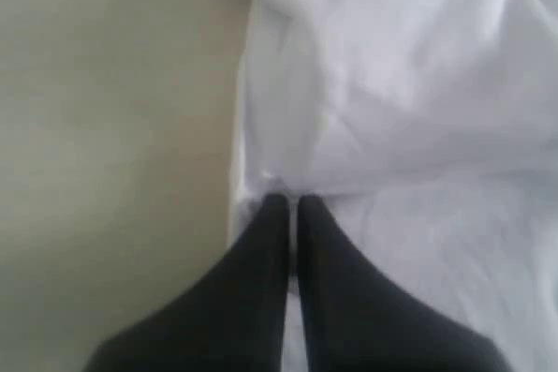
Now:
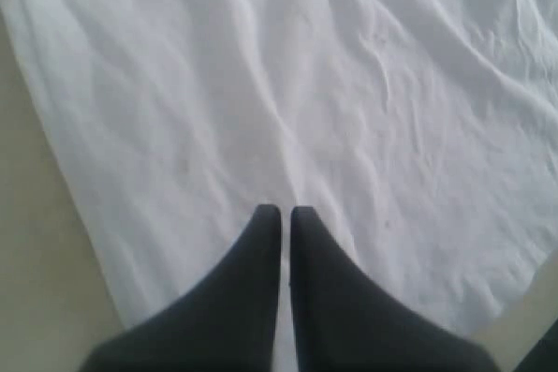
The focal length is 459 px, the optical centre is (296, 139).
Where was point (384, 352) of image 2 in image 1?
on the gripper
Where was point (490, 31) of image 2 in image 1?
out of view
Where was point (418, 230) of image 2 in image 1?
out of view
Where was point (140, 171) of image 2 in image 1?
out of view
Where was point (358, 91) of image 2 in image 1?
out of view
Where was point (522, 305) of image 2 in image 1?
out of view
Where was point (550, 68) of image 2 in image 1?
out of view
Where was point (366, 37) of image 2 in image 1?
out of view
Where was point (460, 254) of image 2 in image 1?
out of view
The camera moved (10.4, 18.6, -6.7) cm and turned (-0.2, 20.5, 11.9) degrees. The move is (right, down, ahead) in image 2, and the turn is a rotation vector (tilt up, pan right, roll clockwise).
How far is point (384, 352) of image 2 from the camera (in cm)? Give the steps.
Same point in image 1: it moves with the camera, so can't triangulate
Estimated depth: about 5.5 cm
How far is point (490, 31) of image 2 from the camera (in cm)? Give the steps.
Same point in image 1: out of view, so can't triangulate
Estimated depth: about 34.1 cm
